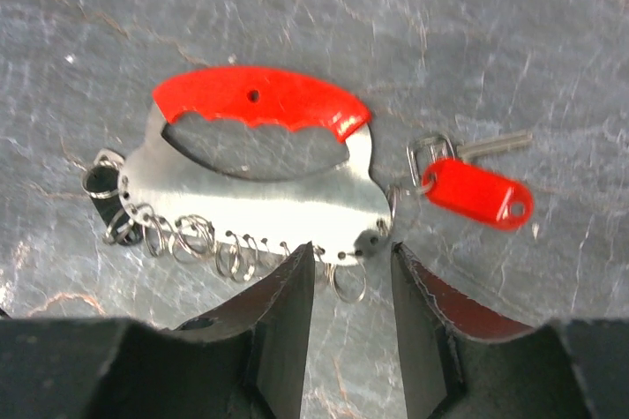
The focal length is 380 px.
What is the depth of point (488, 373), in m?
0.048
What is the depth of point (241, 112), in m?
0.189
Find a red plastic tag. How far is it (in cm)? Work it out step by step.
Pixel: (471, 190)
Edges: (424, 172), (530, 214)
Size in pixels = sqrt((530 - 424)**2 + (214 - 172)**2) = 114 px
Actual size ~ 4.9 cm
Depth = focal length * actual size / size in pixels = 380 * 4.9 / 114 = 16.3 cm
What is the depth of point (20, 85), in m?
0.229
